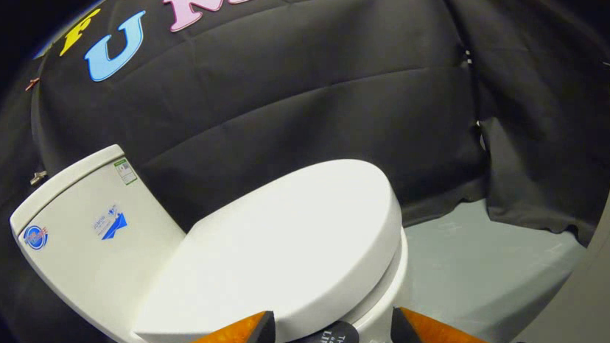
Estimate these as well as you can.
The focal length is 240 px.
What's the camera's distance to the spot at x=431, y=210? Round it.
Answer: 104 centimeters.
Checking: how far is the floor @ x=481, y=264 from my camera right now? Round it.
Answer: 65 centimeters.
Please estimate how far the spot at x=266, y=37 lies from the floor @ x=481, y=264. Round it.
Answer: 121 centimeters.
What's the depth to the spot at x=248, y=191? Round it.
Answer: 87 centimeters.
Depth to the spot at x=393, y=65, please. Round it.
Answer: 72 centimeters.
Estimate how far from the lens the spot at x=452, y=283 is. Round it.
Answer: 63 centimeters.
